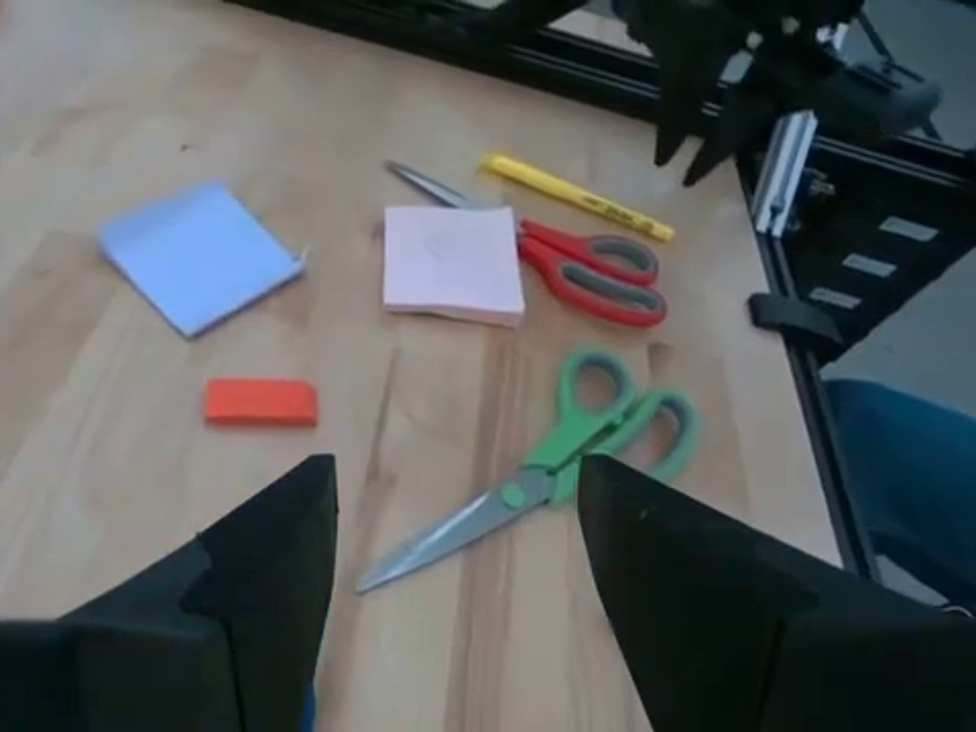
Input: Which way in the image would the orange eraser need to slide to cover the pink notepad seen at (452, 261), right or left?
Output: Right
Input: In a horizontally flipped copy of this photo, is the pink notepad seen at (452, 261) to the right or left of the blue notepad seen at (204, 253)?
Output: Left
